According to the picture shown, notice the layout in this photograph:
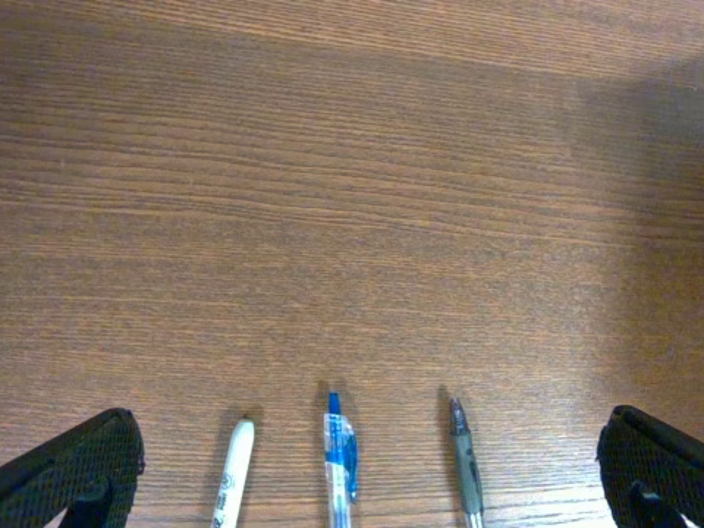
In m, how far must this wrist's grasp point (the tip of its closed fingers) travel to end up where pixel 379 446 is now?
0.162

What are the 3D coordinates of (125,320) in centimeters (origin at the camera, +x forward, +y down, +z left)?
(24.3, 2.8, 11.3)

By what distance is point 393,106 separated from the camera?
0.271 metres

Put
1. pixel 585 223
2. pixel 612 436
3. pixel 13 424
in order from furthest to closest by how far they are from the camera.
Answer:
pixel 585 223 → pixel 13 424 → pixel 612 436

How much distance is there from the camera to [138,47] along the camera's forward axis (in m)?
0.263

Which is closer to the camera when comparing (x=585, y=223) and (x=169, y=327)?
(x=169, y=327)

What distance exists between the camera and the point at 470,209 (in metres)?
0.267

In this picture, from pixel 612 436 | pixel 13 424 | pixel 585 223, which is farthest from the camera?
pixel 585 223

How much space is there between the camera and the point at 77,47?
0.260 m

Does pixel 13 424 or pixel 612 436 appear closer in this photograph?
pixel 612 436

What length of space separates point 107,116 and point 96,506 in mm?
225

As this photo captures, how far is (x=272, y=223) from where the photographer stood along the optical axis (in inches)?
10.08

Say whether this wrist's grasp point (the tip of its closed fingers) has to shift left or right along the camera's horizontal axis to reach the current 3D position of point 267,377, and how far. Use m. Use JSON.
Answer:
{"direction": "left", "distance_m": 0.047}

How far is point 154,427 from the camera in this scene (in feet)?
0.780

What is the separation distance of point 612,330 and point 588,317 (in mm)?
16

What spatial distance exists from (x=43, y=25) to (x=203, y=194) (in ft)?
0.406

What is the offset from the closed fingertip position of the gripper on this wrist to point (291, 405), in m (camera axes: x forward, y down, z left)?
(0.150, 0.038, 0.035)

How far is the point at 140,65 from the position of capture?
0.261 metres

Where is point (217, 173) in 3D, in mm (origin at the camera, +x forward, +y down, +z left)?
(257, -48, 71)

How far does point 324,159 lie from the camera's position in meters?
0.263

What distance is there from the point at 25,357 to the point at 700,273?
372 mm

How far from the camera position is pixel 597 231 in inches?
10.72

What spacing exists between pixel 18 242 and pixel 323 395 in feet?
0.558

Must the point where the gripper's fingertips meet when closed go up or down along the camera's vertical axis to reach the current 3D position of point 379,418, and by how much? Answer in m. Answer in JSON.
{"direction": "down", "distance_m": 0.047}

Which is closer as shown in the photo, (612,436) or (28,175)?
(612,436)

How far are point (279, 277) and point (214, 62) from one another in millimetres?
124

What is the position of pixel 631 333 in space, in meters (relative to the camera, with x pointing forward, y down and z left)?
(0.266, 0.040, -0.162)
